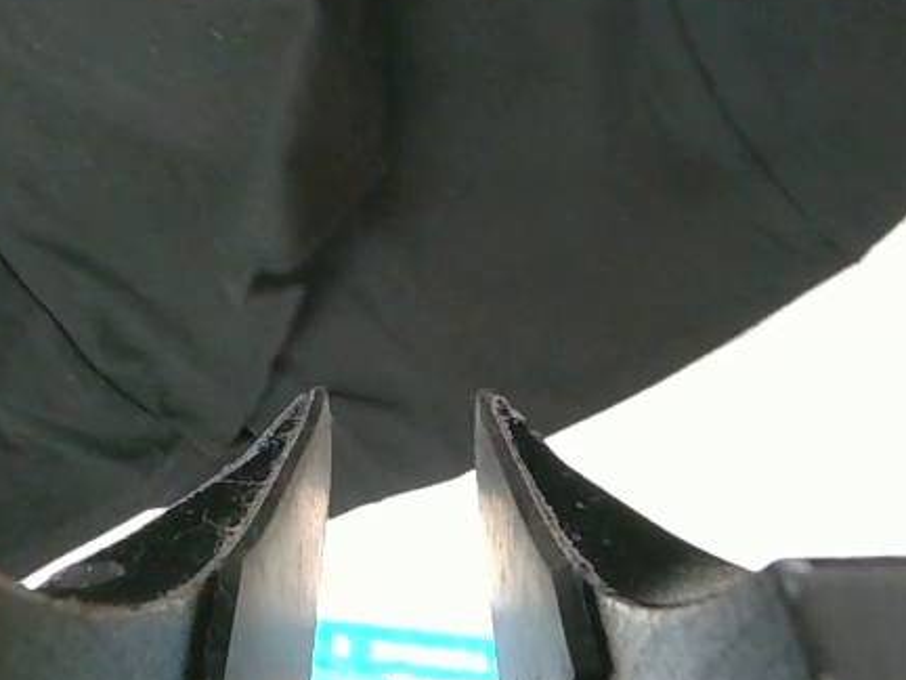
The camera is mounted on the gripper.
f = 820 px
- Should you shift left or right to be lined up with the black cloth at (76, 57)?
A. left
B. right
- A
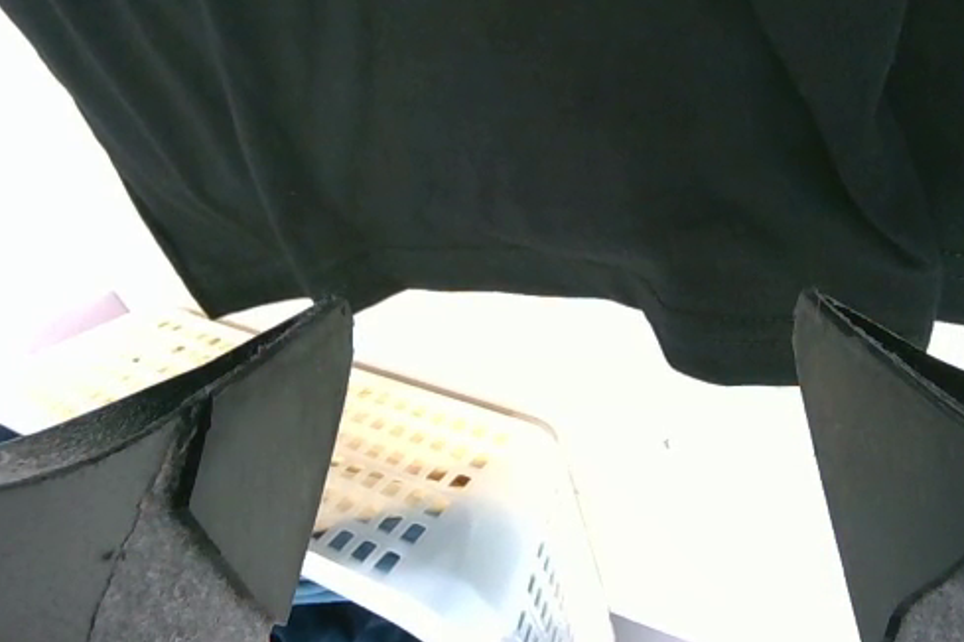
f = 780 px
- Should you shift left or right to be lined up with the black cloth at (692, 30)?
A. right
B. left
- A
